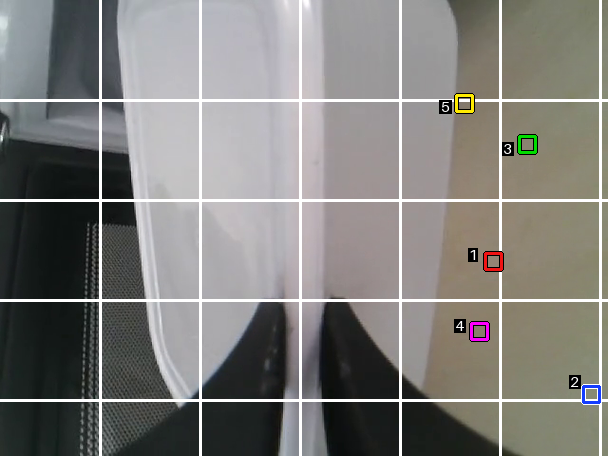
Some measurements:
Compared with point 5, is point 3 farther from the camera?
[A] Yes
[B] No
B
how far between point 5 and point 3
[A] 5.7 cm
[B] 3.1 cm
A
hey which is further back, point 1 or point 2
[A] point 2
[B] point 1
B
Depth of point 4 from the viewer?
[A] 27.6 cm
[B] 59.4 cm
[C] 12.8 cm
A
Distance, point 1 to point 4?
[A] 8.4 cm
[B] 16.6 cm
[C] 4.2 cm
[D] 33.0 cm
C
